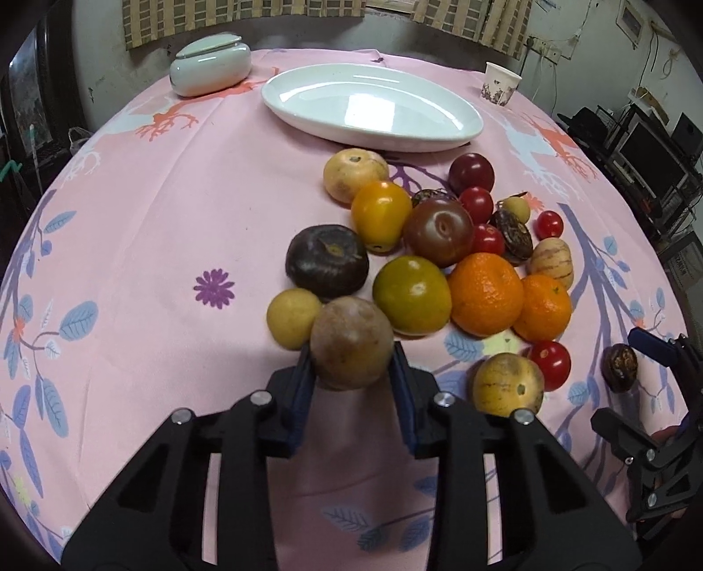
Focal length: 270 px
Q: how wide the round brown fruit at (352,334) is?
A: 3.4 centimeters
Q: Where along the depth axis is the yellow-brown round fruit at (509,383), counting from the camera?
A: 10.4 centimeters
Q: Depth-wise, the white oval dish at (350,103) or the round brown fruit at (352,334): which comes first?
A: the round brown fruit
